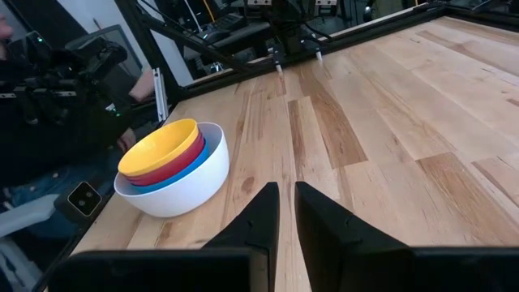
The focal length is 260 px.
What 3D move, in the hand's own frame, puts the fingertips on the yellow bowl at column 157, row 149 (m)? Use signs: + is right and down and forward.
(-0.17, 0.09, 0.27)
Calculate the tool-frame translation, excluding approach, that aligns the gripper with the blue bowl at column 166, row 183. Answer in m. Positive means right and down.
(-0.13, 0.10)
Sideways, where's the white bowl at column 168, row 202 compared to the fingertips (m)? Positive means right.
-0.12
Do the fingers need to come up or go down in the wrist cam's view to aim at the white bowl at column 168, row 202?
down
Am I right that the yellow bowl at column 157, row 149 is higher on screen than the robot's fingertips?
yes
